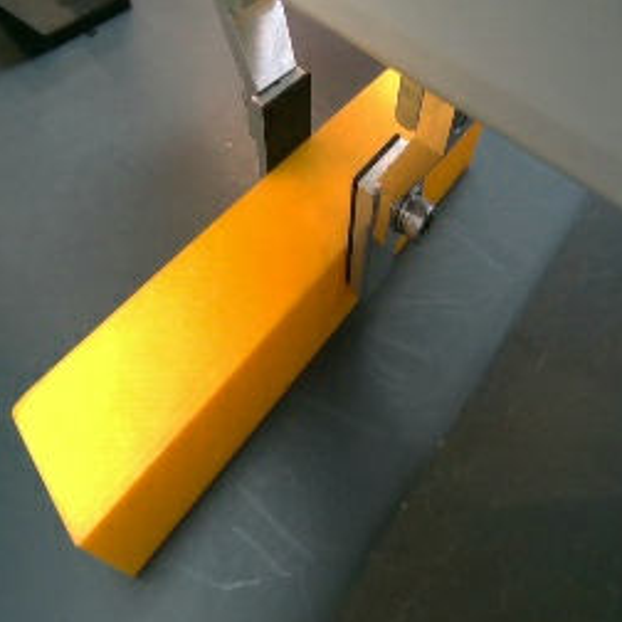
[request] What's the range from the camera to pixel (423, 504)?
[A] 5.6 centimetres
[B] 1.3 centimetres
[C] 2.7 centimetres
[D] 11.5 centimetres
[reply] D
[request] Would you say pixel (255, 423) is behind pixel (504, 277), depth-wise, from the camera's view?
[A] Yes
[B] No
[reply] B
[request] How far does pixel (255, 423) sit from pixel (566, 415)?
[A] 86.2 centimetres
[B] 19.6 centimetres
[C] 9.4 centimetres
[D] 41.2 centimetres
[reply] C
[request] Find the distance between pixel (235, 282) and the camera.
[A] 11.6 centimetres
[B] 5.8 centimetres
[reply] A
